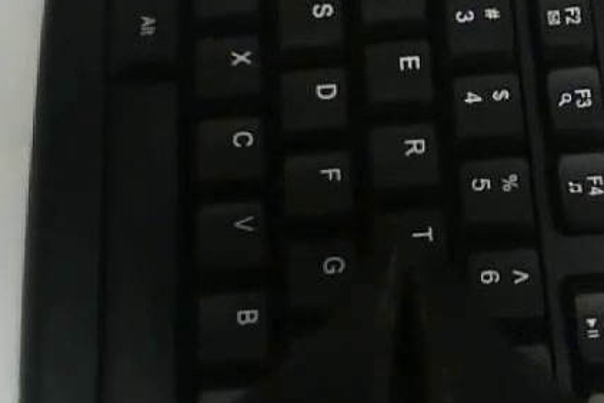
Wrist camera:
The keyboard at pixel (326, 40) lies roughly 7 cm from the fingertips.
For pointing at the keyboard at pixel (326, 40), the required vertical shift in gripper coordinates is up.
